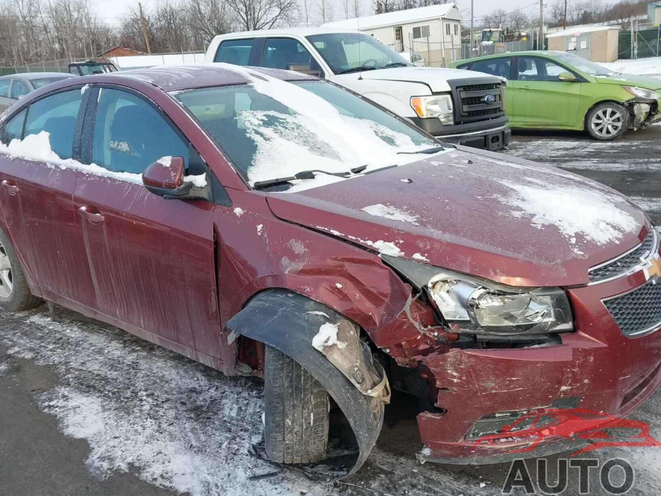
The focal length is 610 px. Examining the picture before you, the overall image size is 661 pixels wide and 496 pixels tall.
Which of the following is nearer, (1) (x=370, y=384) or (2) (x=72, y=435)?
(1) (x=370, y=384)

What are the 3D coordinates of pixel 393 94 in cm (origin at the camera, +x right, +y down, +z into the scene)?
(81, -200, 794)

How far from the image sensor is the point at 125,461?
2.82 metres

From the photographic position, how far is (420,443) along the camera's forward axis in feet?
9.42

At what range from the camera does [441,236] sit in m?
2.42

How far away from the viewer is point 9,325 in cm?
447

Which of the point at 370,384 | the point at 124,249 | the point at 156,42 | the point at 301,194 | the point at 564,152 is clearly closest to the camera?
the point at 370,384

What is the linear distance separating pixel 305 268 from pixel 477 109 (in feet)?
21.2

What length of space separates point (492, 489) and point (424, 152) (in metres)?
2.03

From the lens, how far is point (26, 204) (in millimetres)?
3977

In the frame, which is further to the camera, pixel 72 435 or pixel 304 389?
pixel 72 435

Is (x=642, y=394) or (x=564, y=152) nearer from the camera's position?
(x=642, y=394)

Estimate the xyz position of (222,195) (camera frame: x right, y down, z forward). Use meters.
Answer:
(-0.52, -0.25, 2.89)

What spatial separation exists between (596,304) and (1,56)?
81.5 m

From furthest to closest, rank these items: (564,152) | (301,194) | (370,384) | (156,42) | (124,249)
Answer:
(156,42) → (564,152) → (124,249) → (301,194) → (370,384)

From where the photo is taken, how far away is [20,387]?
3.56 m

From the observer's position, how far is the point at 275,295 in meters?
2.60

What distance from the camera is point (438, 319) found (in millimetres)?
2343

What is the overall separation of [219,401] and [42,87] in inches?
103

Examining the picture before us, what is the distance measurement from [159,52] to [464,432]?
67284 millimetres

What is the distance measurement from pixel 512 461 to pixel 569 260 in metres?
0.98

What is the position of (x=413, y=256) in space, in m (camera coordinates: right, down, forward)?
(0.32, 0.03, 2.39)

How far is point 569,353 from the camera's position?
7.46 feet
